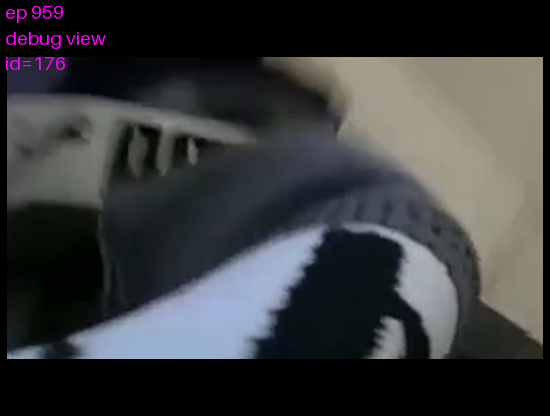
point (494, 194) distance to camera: 387 millimetres
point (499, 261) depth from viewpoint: 388 millimetres
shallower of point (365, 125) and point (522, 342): point (522, 342)
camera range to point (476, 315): 79 millimetres
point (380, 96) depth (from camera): 362 millimetres
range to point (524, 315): 346 millimetres
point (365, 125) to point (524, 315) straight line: 142 millimetres
